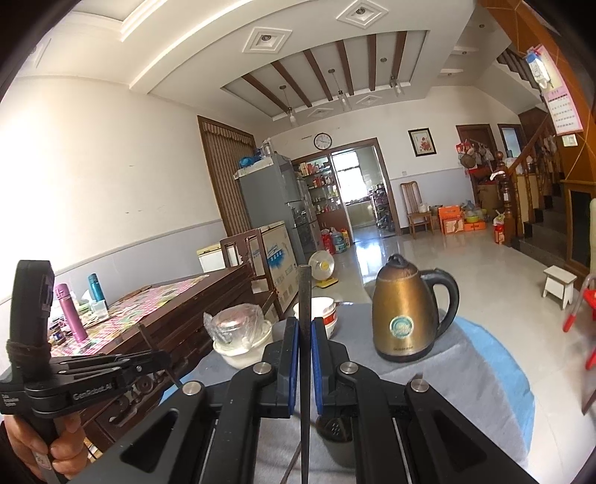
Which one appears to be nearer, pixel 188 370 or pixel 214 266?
pixel 188 370

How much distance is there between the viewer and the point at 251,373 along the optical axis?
0.073m

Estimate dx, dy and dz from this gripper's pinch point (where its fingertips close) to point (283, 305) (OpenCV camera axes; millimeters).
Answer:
(-185, 392, 2130)

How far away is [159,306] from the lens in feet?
2.310

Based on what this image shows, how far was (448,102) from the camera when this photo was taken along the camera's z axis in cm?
307.9

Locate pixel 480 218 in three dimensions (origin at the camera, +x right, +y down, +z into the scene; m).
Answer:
(3.196, -0.792, 3.132)

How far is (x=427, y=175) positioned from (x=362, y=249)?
2.057 metres

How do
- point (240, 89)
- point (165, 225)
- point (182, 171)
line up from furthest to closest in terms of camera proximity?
point (240, 89) > point (182, 171) > point (165, 225)

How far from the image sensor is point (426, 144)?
3.610m

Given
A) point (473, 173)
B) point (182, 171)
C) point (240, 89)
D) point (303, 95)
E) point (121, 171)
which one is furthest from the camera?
point (473, 173)

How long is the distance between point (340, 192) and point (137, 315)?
4364 millimetres

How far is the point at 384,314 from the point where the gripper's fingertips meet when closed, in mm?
375

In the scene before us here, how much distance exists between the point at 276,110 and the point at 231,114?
827mm

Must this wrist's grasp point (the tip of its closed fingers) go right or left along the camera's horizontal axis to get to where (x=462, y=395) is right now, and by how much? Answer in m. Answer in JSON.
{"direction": "right", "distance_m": 0.293}

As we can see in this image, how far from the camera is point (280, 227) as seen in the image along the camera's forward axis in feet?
8.561

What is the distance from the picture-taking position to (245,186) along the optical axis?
3000 millimetres

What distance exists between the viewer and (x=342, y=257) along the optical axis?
12.715 ft

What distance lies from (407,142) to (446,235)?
1.977m

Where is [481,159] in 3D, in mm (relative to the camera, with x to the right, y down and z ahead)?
(3707, -2140, 3287)

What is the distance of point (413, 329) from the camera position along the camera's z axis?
42.1 centimetres

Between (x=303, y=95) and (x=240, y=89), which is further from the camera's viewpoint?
(x=303, y=95)

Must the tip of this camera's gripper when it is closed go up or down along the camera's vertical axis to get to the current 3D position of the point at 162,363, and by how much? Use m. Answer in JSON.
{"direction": "down", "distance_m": 0.055}

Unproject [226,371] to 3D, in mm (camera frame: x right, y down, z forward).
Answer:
(-218, 314, 584)

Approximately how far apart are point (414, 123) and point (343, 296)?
3783 millimetres

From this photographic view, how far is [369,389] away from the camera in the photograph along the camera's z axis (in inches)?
2.64

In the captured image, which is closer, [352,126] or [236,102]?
[236,102]

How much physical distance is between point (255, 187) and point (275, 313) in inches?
75.45
